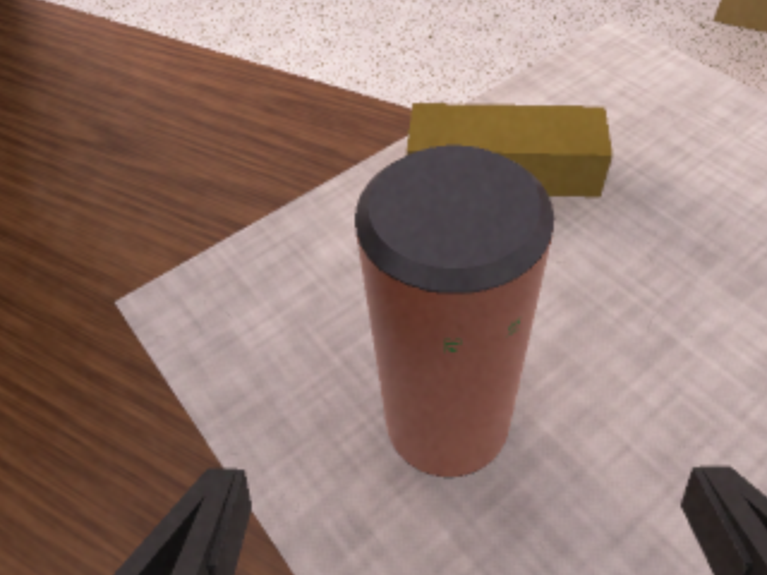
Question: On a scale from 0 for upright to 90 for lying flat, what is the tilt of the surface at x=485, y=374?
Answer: 0°

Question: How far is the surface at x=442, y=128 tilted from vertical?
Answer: 90°

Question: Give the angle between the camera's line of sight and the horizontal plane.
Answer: 52°

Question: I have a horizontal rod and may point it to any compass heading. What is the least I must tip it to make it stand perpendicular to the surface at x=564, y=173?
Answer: 0°

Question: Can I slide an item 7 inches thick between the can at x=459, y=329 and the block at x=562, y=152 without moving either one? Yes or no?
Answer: no

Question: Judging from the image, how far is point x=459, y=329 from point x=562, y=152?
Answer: 8 inches

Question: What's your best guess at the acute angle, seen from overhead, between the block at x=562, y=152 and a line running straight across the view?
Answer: 6°

